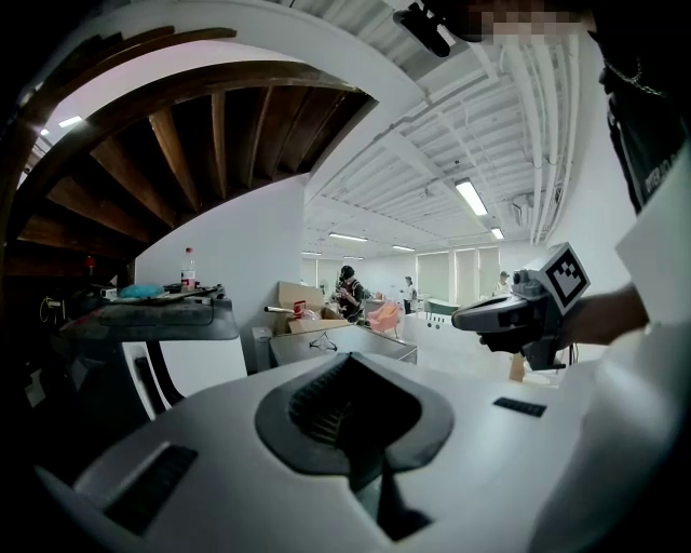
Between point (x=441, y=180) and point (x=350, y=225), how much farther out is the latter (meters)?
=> It's 2.5 metres farther away.
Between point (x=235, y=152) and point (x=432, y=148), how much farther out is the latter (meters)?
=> It's 0.5 metres farther away.
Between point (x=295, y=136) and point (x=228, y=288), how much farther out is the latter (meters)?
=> It's 0.3 metres farther away.
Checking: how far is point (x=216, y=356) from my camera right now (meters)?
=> Looks like 0.4 metres.
